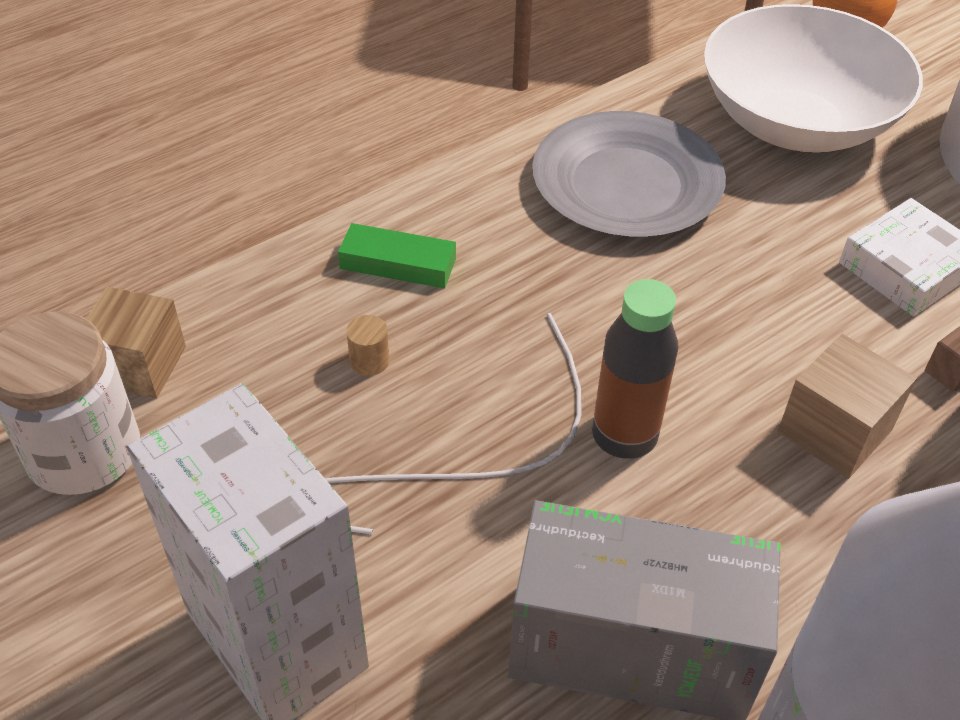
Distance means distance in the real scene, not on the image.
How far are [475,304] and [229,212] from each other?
1.086 metres

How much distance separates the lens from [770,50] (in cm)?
100.6

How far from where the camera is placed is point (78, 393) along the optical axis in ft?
2.160

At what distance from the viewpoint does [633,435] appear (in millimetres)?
726

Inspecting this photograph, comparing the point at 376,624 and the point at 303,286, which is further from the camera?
the point at 303,286

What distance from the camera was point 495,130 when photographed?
197.1 cm

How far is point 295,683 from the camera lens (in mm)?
601

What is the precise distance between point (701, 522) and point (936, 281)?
0.266m

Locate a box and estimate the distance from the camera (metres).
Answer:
(906, 256), 0.833 metres

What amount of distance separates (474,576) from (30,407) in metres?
0.275

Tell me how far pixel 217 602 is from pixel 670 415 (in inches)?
13.62

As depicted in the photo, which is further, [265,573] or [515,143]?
[515,143]

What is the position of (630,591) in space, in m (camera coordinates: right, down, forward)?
(0.077, 0.118, 0.584)

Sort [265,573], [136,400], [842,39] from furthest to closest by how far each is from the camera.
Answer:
[842,39]
[136,400]
[265,573]

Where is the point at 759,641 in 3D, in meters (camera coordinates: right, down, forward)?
(0.138, 0.139, 0.567)

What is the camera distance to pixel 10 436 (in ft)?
2.247

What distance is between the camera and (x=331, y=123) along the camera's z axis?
77.82 inches

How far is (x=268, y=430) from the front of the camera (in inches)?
21.63
